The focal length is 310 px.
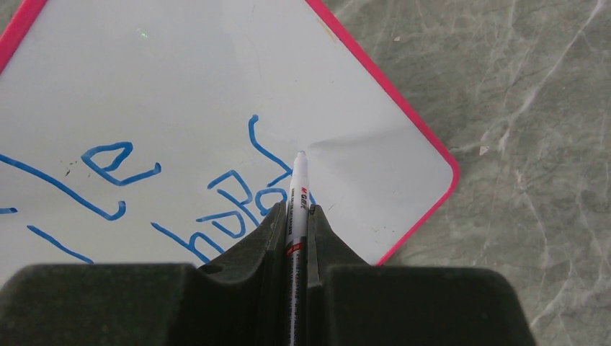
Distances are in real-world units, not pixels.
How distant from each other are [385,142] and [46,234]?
0.684 ft

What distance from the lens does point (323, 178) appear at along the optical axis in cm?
21.2

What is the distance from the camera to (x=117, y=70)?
5.70 inches

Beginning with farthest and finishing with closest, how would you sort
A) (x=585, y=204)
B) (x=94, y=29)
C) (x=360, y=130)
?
(x=585, y=204), (x=360, y=130), (x=94, y=29)

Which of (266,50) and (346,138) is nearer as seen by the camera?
(266,50)

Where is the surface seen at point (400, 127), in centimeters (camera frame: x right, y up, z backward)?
(6.1, 3.0, -21.2)

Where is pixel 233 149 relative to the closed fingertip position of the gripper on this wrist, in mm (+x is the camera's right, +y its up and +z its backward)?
(-39, 32, -33)

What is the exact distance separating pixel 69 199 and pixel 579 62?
38.8 centimetres

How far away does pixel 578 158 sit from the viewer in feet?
0.857

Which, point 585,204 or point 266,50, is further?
point 585,204

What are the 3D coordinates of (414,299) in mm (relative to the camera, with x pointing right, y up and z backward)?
(11, -13, -32)

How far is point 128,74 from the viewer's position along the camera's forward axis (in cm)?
14.7

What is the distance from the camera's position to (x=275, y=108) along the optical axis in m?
0.178

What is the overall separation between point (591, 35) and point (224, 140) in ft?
1.037

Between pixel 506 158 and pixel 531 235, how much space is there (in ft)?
0.226

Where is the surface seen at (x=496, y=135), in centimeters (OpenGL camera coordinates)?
(16.7, 3.3, -27.9)

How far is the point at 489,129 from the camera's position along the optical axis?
11.04 inches

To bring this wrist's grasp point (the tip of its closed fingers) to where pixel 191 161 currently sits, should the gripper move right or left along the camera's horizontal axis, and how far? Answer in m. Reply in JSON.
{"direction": "left", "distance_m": 0.062}

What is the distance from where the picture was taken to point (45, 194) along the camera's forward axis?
0.159m

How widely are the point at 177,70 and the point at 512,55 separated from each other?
11.13 inches

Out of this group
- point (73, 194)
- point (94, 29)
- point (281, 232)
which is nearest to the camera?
point (281, 232)

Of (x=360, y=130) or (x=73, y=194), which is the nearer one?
(x=73, y=194)

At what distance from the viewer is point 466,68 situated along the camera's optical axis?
0.946 ft

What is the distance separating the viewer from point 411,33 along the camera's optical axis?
304 millimetres

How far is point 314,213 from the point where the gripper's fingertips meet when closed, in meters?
0.027

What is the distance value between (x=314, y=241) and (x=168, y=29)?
122 millimetres

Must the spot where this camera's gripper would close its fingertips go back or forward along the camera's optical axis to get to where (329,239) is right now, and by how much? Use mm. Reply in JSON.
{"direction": "back", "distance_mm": 54}
